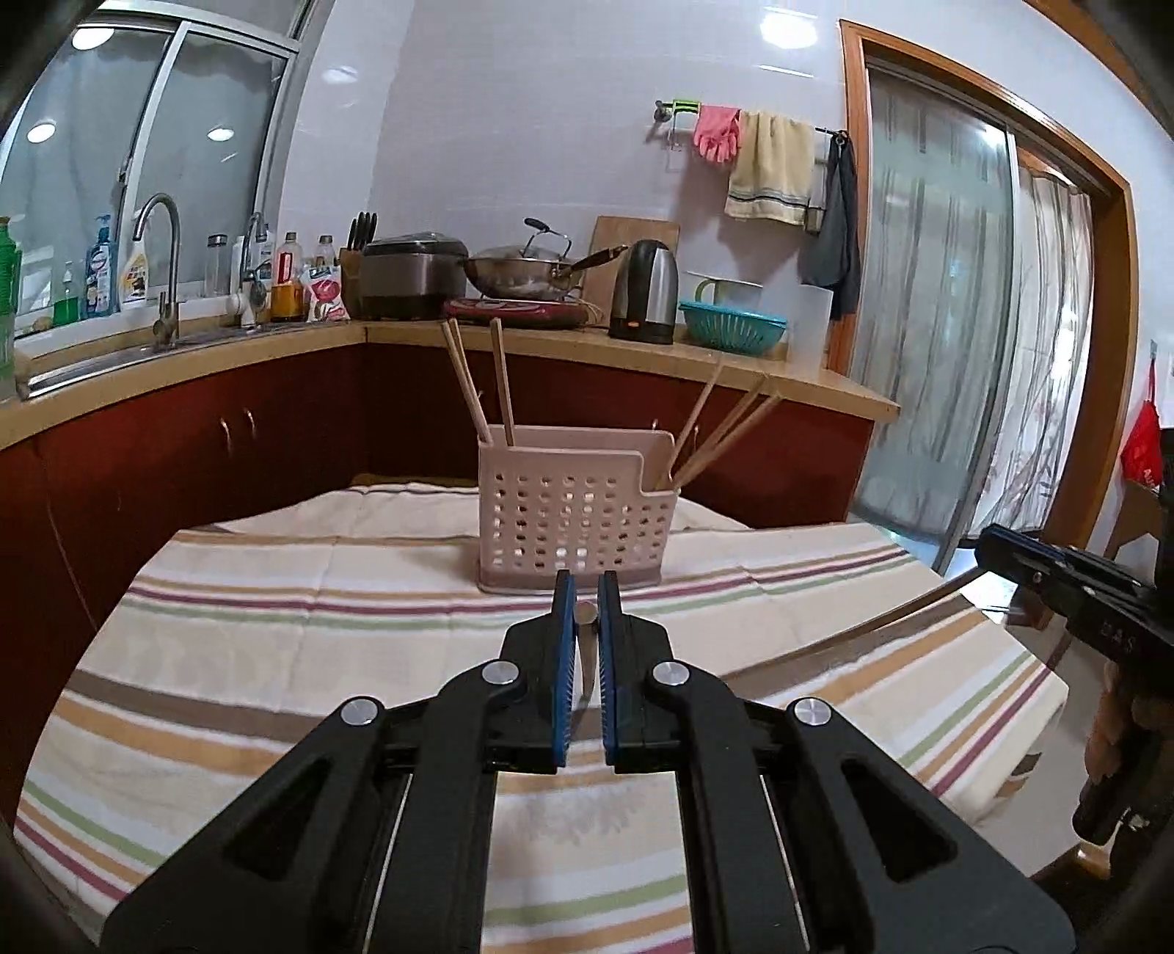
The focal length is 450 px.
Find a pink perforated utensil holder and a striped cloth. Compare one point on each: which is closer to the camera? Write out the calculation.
Pink perforated utensil holder: pixel (569, 498), depth ≈ 38.3 cm
Striped cloth: pixel (254, 624), depth ≈ 29.9 cm
Comparison: 29.9 < 38.3
Closer to the camera: striped cloth
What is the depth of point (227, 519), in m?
0.620
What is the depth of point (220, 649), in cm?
25.9
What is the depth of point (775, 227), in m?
1.102
